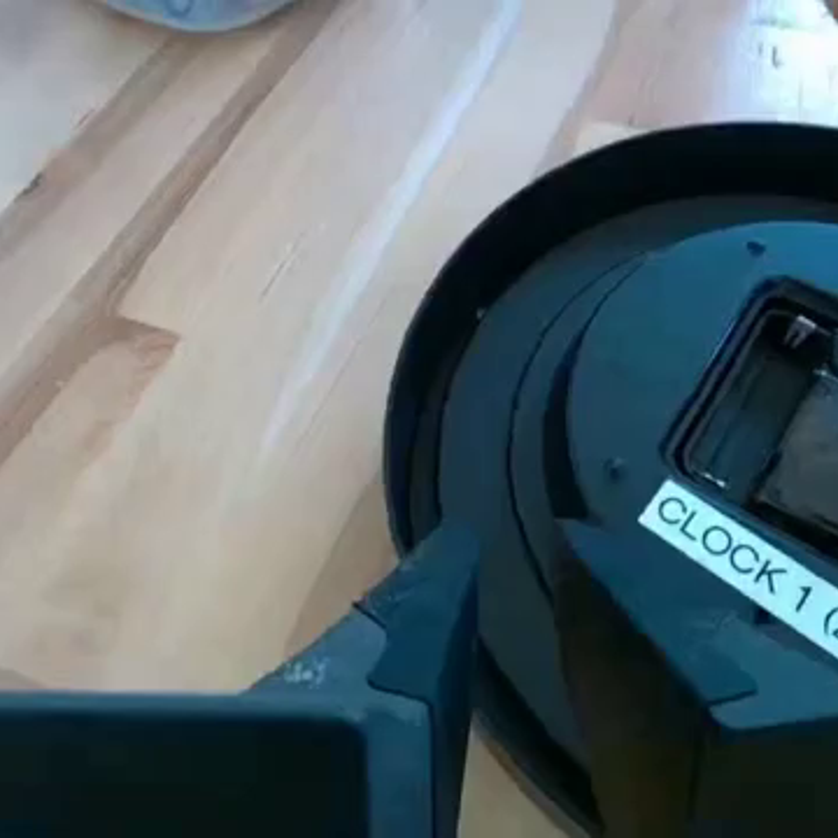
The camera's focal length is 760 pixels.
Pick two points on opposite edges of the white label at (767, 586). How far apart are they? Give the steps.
True span ≈ 1.2 cm
Edge pixels: (756, 604), (789, 556)
Span in pixels = sqrt((789 - 756)^2 + (604 - 556)^2) = 58 px
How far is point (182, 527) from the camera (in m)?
0.189
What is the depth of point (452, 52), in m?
0.295
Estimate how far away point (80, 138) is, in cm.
27.0
